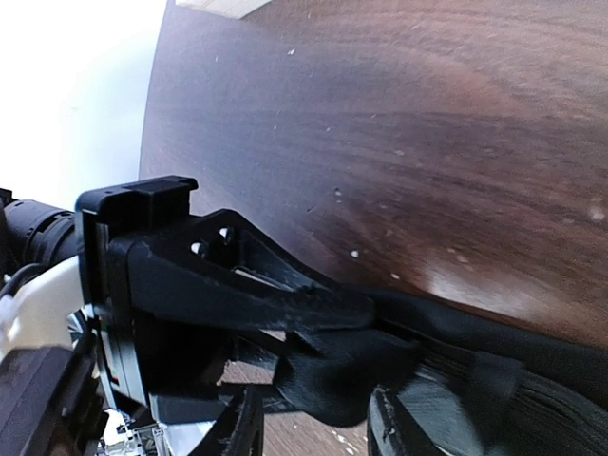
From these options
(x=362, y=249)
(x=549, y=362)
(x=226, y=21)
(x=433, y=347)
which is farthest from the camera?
(x=226, y=21)

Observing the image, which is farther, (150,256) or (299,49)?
(299,49)

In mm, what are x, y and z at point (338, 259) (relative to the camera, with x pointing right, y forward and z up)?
(13, 143, -15)

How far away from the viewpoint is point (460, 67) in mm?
91

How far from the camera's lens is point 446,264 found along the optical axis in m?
0.101

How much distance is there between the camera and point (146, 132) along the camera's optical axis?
1.677 ft

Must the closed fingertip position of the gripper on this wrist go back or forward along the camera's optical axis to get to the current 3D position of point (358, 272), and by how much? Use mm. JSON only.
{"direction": "forward", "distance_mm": 41}

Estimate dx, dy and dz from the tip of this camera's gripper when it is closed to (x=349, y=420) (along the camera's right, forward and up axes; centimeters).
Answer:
(1.3, 1.0, -1.6)

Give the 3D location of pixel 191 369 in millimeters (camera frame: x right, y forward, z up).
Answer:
(-47, 114, -57)

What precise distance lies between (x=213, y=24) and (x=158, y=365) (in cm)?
29.7

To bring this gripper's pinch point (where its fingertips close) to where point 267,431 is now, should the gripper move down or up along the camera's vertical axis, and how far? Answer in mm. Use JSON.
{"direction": "down", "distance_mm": 100}

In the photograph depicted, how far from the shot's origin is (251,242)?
0.132 metres

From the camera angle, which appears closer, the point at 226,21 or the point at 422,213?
the point at 422,213

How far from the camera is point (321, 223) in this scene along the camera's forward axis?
0.150 meters

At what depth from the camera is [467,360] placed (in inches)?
3.58

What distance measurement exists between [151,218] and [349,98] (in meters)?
0.096

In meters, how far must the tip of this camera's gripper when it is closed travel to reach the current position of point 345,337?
0.023

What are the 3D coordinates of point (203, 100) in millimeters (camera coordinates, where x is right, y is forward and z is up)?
(-97, 272, 116)

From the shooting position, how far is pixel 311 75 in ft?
0.499

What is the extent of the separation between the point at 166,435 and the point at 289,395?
76.3 centimetres

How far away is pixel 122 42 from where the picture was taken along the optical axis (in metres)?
0.487

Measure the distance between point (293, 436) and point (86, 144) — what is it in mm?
638

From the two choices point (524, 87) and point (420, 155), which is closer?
point (524, 87)

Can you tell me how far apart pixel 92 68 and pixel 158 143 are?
27.8cm

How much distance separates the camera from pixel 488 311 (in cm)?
8.9

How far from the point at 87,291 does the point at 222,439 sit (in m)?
0.073

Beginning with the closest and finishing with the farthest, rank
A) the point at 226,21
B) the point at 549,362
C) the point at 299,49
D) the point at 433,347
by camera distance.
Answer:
the point at 549,362 → the point at 433,347 → the point at 299,49 → the point at 226,21
